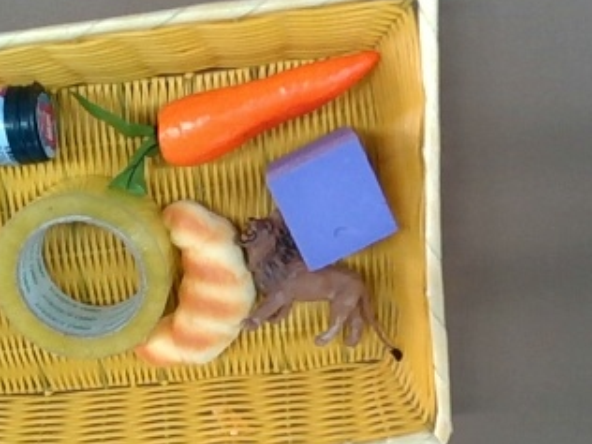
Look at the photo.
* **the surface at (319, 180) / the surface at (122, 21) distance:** 14.2 centimetres.
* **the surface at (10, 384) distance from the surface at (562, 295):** 40.6 centimetres.
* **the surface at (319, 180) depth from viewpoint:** 43.2 centimetres.
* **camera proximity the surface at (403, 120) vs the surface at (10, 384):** The surface at (403, 120).
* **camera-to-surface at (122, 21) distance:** 39.6 centimetres.
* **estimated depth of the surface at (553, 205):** 49.3 centimetres.
